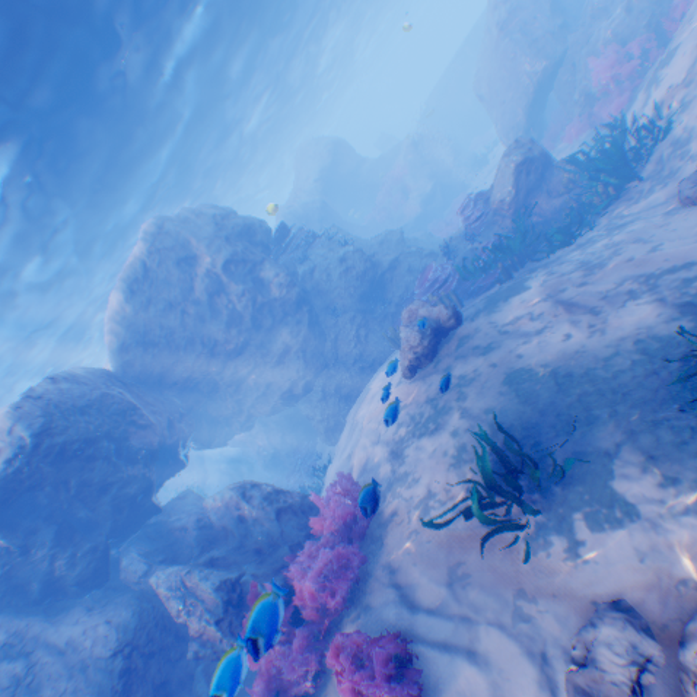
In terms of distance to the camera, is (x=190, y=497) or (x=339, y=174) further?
(x=339, y=174)

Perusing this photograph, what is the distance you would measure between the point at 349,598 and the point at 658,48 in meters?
18.2

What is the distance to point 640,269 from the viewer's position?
7.93m

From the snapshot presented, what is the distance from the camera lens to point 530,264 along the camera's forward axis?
12705mm

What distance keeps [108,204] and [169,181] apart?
5.07m

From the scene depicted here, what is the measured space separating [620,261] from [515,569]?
6.00 m

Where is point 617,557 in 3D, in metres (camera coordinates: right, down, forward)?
(3.04, 2.37, 5.01)

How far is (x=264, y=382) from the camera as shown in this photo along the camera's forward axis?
1641cm

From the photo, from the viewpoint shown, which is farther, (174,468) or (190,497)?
(174,468)

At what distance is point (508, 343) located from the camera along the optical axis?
8.29m

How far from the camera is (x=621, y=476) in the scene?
18.1 feet

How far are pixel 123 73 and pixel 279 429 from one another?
1358 centimetres

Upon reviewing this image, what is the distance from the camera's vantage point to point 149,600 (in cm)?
937

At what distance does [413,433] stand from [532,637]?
13.8ft

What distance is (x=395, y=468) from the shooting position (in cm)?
857

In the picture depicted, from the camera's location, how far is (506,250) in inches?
474

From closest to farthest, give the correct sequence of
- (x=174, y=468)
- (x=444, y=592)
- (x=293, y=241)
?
1. (x=444, y=592)
2. (x=174, y=468)
3. (x=293, y=241)

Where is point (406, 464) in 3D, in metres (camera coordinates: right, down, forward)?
(1.06, 2.13, 8.33)

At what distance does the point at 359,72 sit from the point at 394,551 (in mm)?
58477

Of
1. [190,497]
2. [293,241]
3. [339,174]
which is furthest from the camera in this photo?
[339,174]

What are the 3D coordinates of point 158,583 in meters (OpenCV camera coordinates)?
(-3.56, 4.44, 8.57)

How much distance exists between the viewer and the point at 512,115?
2044 cm
